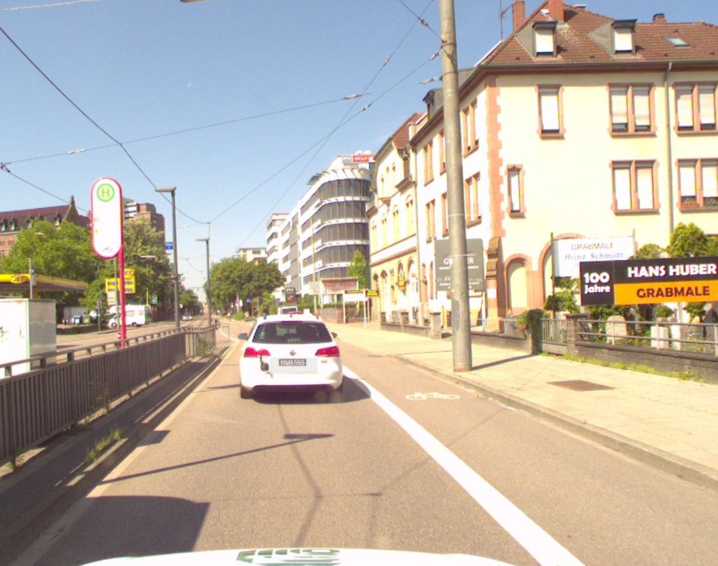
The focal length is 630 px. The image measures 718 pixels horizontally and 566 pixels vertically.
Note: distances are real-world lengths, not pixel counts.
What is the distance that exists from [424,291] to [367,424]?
32583 mm

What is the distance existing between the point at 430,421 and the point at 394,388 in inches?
141

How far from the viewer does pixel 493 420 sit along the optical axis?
8.44 metres

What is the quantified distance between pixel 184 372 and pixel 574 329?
9.01 m

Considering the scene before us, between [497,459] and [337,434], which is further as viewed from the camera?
[337,434]

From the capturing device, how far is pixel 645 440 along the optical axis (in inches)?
267

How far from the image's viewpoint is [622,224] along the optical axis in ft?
97.8

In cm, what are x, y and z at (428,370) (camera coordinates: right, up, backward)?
(153, -204, -1513)

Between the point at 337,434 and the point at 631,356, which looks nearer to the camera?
the point at 337,434

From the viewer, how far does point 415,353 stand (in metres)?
18.6

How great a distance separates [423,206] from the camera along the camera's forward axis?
39029 mm

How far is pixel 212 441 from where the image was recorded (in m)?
6.95

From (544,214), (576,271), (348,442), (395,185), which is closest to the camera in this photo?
(348,442)

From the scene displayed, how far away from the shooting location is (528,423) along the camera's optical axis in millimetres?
8274

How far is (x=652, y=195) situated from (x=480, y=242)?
322 inches

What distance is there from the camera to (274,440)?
7.08m

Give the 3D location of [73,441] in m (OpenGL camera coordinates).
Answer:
(-3.01, -1.64, -6.28)

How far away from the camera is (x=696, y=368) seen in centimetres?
1079

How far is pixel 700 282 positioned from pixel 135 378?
12998mm

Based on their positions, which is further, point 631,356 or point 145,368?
point 631,356

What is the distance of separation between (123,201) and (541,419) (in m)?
7.91

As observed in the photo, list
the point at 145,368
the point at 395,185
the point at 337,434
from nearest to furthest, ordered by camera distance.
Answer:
the point at 337,434 → the point at 145,368 → the point at 395,185

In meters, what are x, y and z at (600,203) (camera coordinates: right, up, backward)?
(10.38, 3.41, -29.75)
